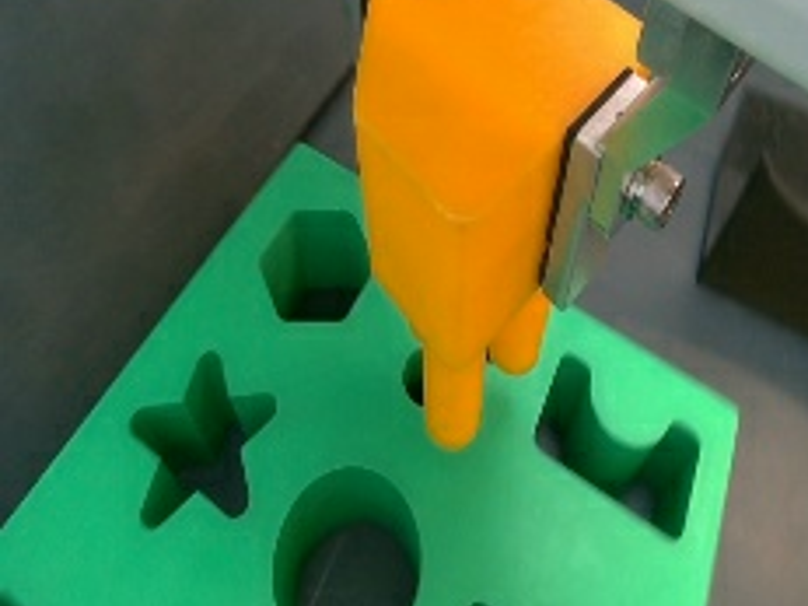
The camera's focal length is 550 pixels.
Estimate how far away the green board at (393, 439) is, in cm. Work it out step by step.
Real size ≈ 26.1 cm
Opposite edges: (75, 439), (732, 439)
Size in the image = 732 − 75 = 657 px
Depth = focal length × real size / size in the image = 550 × 26.1 / 657 = 21.8 cm
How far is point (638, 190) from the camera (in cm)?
11.0
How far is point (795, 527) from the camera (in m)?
0.26
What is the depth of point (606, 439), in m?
0.23
